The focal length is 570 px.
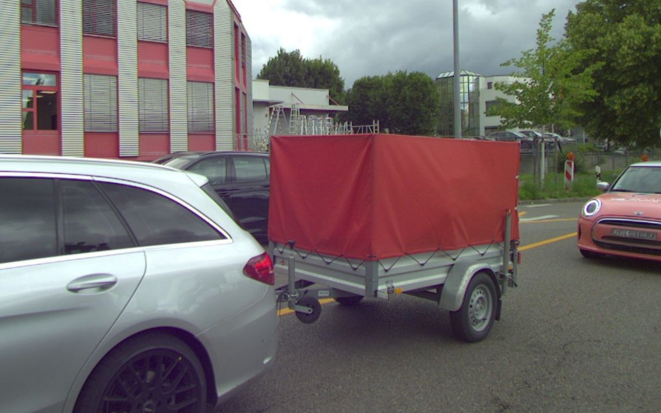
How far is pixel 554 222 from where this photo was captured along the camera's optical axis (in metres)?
12.9

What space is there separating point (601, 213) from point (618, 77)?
21.2m

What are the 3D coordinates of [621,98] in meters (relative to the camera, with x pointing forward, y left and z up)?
(25.49, -11.85, 4.39)

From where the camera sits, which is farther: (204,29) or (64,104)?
(204,29)

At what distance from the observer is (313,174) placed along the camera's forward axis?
461 cm

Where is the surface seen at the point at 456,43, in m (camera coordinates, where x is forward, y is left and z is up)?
(17.17, -3.63, 4.64)

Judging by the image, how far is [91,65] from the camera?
736 inches

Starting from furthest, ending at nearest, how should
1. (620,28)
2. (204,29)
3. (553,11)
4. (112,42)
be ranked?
(620,28) > (204,29) > (553,11) > (112,42)

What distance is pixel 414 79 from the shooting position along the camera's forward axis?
77179 mm

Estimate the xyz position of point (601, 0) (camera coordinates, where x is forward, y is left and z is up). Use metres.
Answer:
(28.32, -12.55, 9.36)

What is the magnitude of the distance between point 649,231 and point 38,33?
57.9 feet

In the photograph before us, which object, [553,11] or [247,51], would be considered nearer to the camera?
[553,11]

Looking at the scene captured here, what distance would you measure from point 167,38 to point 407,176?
743 inches

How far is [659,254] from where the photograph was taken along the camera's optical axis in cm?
815

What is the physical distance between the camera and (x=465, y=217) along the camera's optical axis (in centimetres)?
488

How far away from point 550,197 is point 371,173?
639 inches

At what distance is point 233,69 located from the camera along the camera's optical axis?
23.3 m

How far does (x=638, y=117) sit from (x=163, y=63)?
20.0 m

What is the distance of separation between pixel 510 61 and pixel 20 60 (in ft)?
55.9

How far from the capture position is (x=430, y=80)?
76.7m

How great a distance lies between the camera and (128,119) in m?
19.9

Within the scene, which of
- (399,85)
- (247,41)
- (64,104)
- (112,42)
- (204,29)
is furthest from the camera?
(399,85)

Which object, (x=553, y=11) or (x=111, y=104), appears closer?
(x=111, y=104)
